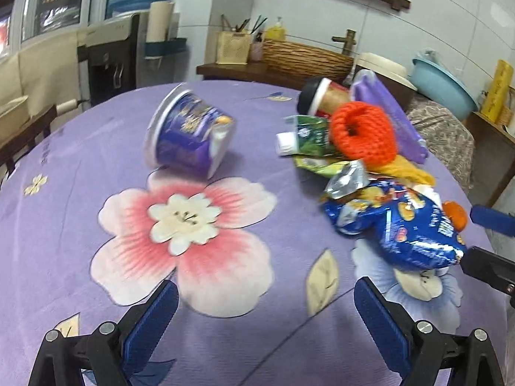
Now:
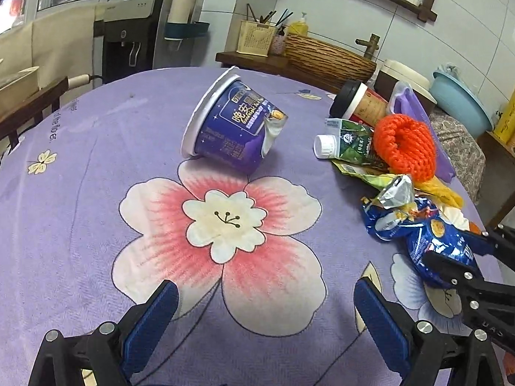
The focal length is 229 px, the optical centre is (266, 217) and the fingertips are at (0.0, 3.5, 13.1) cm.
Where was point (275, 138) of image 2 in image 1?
[224, 141]
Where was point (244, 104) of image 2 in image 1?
[192, 115]
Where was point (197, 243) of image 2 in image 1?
[158, 240]
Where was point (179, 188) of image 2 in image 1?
[147, 195]
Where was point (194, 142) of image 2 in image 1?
[155, 154]
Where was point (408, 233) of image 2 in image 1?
[376, 221]
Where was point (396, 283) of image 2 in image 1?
[358, 267]
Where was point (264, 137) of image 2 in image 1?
[210, 142]
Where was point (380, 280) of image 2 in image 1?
[338, 265]
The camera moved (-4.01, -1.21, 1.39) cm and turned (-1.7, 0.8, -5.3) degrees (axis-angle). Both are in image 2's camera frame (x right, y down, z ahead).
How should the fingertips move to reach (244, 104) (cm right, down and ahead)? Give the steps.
Match in image 1: (192, 115)
Lens distortion: too large to triangulate
Depth: about 15.4 cm
Right of the camera: about -1.6 cm
Down from the camera: about -8.3 cm
Offset = (right, down, depth) - fingertips = (-1.6, -8.3, 15.4) - (0.0, 3.5, 13.1) = (-1.6, -11.8, 2.3) cm
Between the fingers? no
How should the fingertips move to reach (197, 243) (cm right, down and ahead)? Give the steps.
Match in image 1: (158, 240)
Lens distortion: too large to triangulate
Depth: about 14.5 cm
Right of the camera: about -4.5 cm
Down from the camera: about 1.8 cm
Offset = (right, down, depth) - fingertips = (-4.5, 1.8, 14.5) - (0.0, 3.5, 13.1) = (-4.5, -1.7, 1.4) cm
Between the fingers? no
